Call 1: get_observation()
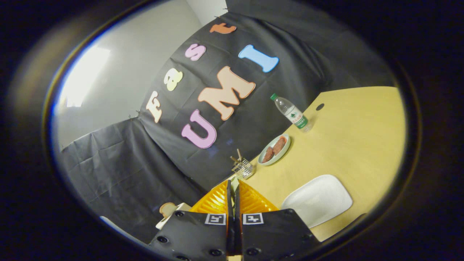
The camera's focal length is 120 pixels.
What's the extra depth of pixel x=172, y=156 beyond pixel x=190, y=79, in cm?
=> 18.1 centimeters
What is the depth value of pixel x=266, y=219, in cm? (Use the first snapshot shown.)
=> 5.9 centimeters
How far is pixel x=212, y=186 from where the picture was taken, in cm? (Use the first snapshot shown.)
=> 105.8 centimeters
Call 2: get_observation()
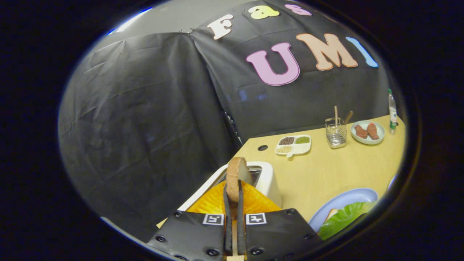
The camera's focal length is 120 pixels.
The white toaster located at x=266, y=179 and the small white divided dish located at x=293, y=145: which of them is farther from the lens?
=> The small white divided dish
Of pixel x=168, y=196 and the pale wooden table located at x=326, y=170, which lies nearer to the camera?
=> The pale wooden table located at x=326, y=170
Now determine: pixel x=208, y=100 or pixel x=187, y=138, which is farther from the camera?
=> Pixel x=208, y=100
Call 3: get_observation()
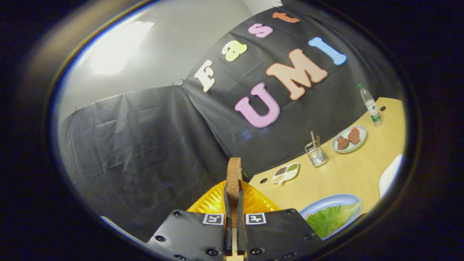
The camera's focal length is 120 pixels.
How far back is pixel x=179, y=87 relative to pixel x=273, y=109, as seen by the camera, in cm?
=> 34.4 centimeters
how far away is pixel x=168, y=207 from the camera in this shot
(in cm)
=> 50.5 centimeters
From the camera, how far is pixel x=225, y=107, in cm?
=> 102.4 centimeters
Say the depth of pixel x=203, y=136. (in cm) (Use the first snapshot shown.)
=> 98.5 centimeters
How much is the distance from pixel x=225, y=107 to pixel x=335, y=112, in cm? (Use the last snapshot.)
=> 88.9 centimeters
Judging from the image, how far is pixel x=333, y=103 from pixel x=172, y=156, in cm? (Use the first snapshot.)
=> 135.0 centimeters
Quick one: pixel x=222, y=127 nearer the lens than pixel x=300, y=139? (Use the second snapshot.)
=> No
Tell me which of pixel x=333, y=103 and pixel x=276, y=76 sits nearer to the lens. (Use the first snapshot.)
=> Pixel x=333, y=103
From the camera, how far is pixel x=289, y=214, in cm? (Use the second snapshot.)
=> 6.1 centimeters
